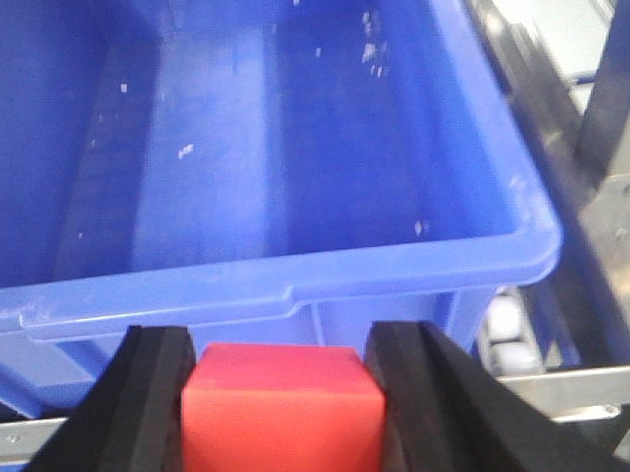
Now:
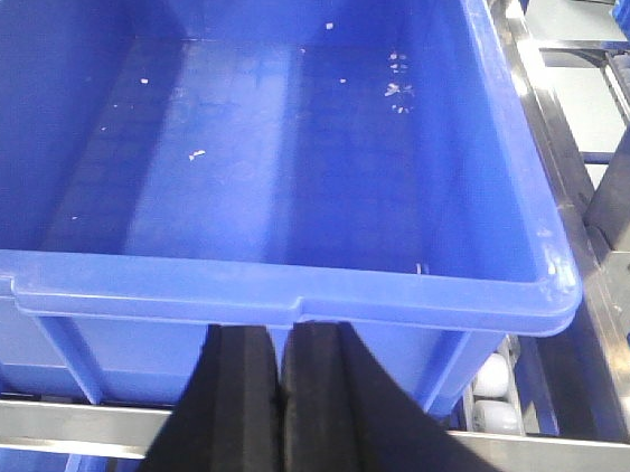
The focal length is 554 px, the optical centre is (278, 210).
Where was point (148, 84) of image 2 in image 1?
[128, 89]
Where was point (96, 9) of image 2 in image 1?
[63, 26]
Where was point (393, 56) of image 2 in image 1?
[366, 15]
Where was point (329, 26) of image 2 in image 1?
out of view
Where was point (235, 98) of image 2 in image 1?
[215, 89]
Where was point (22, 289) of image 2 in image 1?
[30, 322]
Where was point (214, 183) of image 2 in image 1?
[208, 178]
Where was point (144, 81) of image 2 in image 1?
[124, 87]
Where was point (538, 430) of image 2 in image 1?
[559, 364]
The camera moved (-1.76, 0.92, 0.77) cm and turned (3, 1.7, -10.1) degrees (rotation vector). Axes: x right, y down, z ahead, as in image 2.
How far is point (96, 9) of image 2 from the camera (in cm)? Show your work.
Match in image 1: (63, 26)
Lens distortion: small
Corrected for the turn = (63, 26) rotated by (-3, -1.7, 10.1) degrees = (81, 20)
Parallax in x = 81 - 96 = -15 px
Pixels from centre = 81 - 278 = -197 px
Depth = (focal length * move right - pixels from centre * move ahead) / parallax = (554 * (-1.76) - (-197) * 0.77) / (-15) = (-975.04 - (-151.69)) / (-15) = -823.35 / (-15) = 54.9 cm
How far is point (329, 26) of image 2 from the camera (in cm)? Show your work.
Match in image 1: out of view, so can't triangulate
Estimated depth: about 63.9 cm
